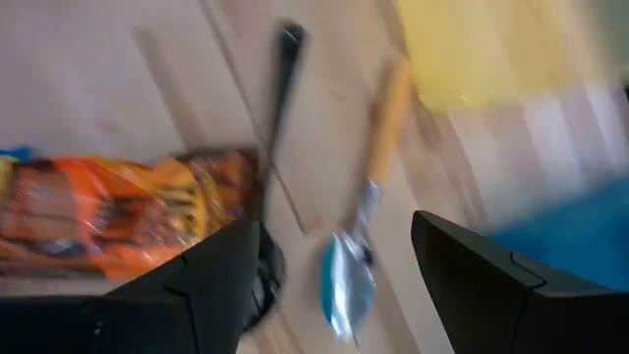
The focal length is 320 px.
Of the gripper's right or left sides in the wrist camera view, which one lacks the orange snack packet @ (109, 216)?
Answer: right
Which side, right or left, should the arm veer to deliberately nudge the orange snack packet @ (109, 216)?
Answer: left
